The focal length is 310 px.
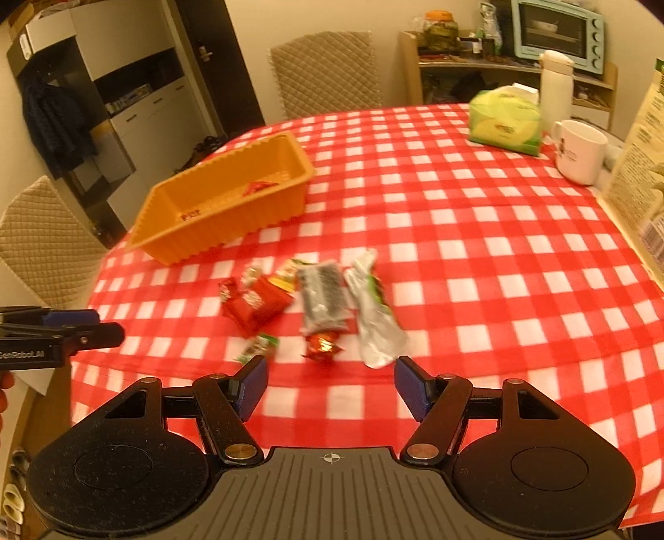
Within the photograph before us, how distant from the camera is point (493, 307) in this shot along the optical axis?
0.874 feet

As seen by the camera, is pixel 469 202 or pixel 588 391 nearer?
pixel 588 391

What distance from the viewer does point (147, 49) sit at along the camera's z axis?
5.890 ft

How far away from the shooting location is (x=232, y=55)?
2.346 metres

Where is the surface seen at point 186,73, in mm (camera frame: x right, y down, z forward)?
(-1469, -2185, 2362)

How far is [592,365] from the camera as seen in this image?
198 millimetres

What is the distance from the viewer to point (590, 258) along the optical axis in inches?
10.63

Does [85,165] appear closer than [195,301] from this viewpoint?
No

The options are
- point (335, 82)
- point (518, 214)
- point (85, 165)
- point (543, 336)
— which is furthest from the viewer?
point (85, 165)

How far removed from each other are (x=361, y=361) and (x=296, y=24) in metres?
1.472

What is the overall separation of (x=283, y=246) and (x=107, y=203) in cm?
214.8

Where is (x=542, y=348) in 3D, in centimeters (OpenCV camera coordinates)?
(18.6, 5.3, 22.4)

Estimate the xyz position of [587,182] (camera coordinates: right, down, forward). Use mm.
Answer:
(399, -163, 340)

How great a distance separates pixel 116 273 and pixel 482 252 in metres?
0.553

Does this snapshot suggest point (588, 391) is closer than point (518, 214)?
Yes

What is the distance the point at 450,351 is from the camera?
24.8 centimetres

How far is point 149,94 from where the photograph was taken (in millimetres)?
1962

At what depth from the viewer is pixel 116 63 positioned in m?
1.518

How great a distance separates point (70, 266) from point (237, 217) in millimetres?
1220

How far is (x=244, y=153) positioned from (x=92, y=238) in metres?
1.146

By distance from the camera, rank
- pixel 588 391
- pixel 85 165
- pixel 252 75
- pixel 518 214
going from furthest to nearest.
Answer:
pixel 85 165 → pixel 252 75 → pixel 518 214 → pixel 588 391

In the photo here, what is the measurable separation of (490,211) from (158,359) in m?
0.435

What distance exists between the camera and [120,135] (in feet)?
5.729
